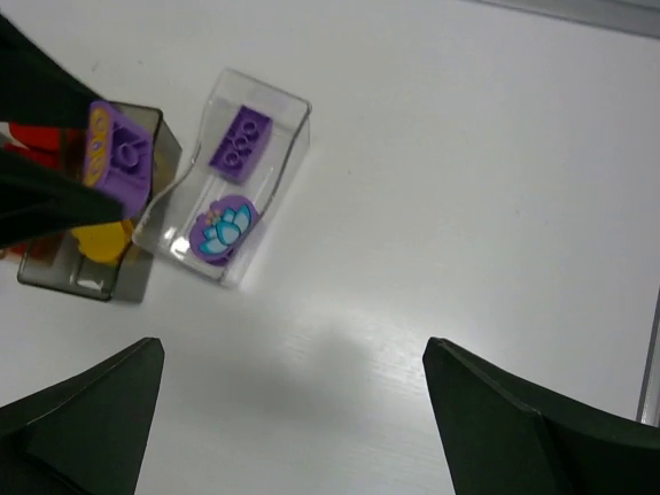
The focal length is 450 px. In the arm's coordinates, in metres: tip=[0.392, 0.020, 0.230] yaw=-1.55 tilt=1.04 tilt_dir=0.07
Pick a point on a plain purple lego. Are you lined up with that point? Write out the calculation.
Plain purple lego: pixel (235, 160)
Spot straight below the gripper: (315, 358)
Offset right in the image ≈ -0.067 m
Offset up in the image ≈ 0.171 m
Image right, in the arm's axes = (cos(yaw), sin(yaw)) = (cos(-1.55), sin(-1.55)) = (0.021, -1.000)
Image up, in the arm's axes = (-sin(yaw), cos(yaw)) = (1.000, 0.021)
Move = offset right × image right + offset up × image up = -0.067 × (0.021, -1.000) + 0.171 × (1.000, 0.021) = (0.170, 0.071) m
Goal = tip + move = (0.392, 0.020) + (0.170, 0.071) = (0.562, 0.091) m
Length of the move = √(0.170² + 0.071²) = 0.184 m
Lined up (within 0.02 m)? 0.184 ≥ 0.02, so no
